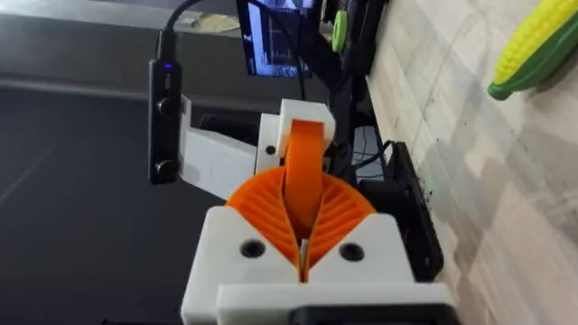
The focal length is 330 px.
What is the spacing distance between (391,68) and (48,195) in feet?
8.64

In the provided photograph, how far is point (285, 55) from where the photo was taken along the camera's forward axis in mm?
1565

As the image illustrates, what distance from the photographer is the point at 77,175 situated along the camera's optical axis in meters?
2.49

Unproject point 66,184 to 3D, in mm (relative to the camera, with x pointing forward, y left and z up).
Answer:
(2420, 1666, -201)

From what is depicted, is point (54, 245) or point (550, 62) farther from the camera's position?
point (54, 245)

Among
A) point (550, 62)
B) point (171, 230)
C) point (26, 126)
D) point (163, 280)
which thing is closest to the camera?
point (550, 62)

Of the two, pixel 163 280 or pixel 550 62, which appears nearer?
pixel 550 62

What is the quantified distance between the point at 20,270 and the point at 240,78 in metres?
2.26

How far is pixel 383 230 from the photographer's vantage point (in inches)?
5.86

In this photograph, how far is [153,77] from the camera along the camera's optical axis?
1.010ft

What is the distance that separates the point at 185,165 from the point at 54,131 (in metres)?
3.18

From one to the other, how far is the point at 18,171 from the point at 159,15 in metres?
1.77

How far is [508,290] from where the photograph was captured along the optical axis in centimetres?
24.2

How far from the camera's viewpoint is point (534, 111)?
0.24 m

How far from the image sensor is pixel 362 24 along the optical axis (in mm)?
678

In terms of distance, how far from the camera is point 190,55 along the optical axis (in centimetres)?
314.6

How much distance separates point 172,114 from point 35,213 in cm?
252.8

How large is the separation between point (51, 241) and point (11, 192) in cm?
61.6

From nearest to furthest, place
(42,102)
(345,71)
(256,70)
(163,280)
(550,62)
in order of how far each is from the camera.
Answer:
1. (550,62)
2. (345,71)
3. (256,70)
4. (163,280)
5. (42,102)

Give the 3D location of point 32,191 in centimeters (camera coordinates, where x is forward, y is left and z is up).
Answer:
(235.4, 186.6, -24.8)

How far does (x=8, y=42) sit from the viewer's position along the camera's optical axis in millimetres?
3116

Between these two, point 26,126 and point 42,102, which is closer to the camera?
point 26,126

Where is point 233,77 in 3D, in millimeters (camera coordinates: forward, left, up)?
(3277, 593, 796)
